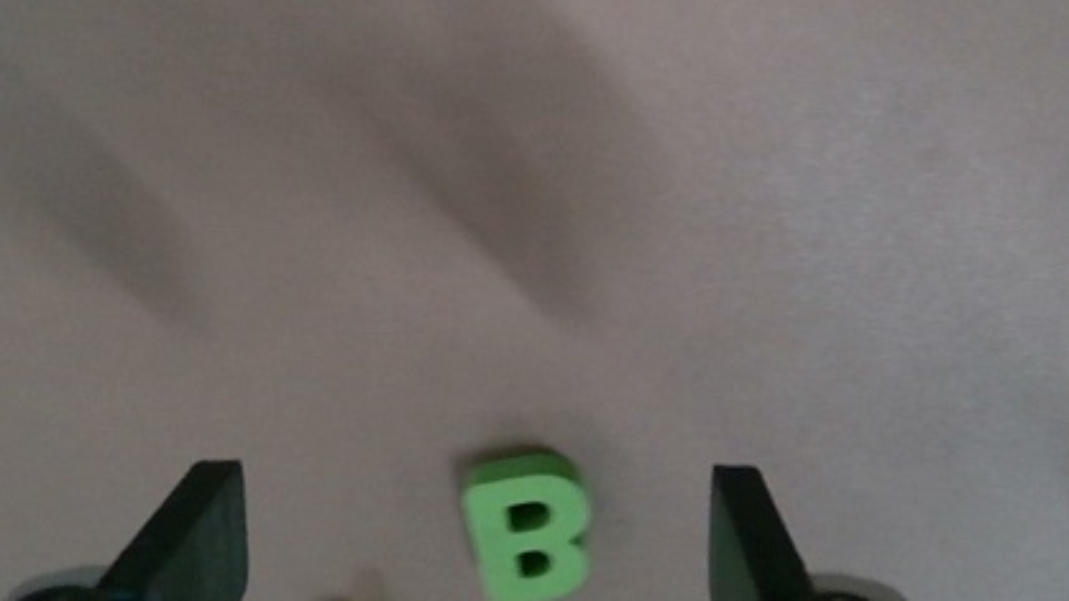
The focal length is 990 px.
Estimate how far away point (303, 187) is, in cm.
19.3
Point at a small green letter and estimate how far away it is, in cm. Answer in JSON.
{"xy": [525, 507], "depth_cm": 21.2}
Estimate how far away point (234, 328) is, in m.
0.201
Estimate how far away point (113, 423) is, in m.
0.206
